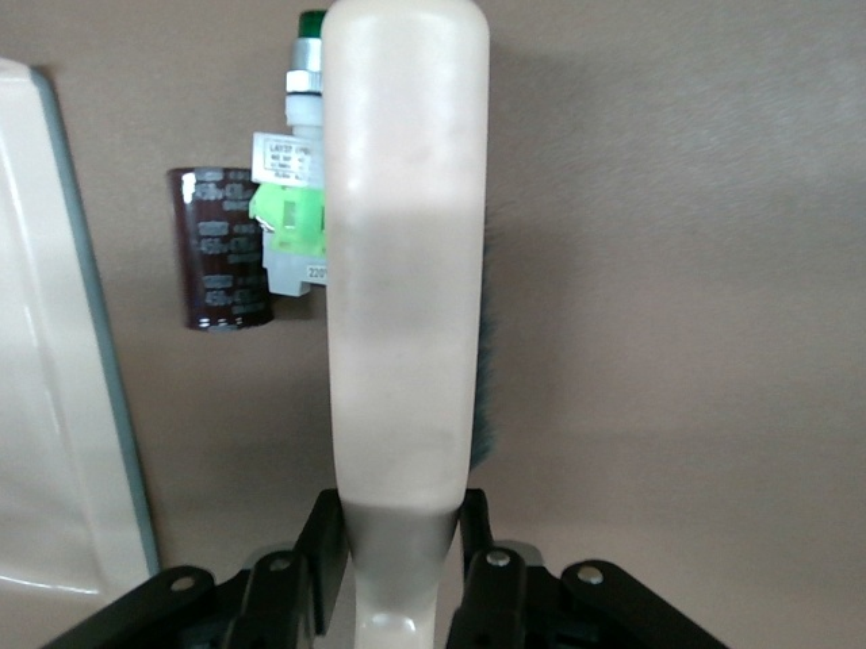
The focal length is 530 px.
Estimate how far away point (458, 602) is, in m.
0.208
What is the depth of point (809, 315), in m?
0.162
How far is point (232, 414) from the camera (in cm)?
20.4
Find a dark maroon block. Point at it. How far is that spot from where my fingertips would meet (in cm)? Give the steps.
Where the fingertips would meet: at (402, 517), depth ~ 16.4 cm
Dark maroon block: at (223, 249), depth ~ 16.0 cm
Forward = object depth - fingertip depth = 16.0 - 16.4 = -0.4 cm
Right of the fingertips ~ -5.4 cm
Down from the fingertips ~ -8.3 cm
Total distance = sqrt(forward**2 + right**2 + down**2) = sqrt((-0.4)**2 + (-5.4)**2 + (-8.3)**2) = 9.9 cm
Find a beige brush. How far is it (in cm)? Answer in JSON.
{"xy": [407, 271], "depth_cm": 11.8}
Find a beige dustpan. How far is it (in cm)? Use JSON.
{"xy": [54, 407], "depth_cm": 20.8}
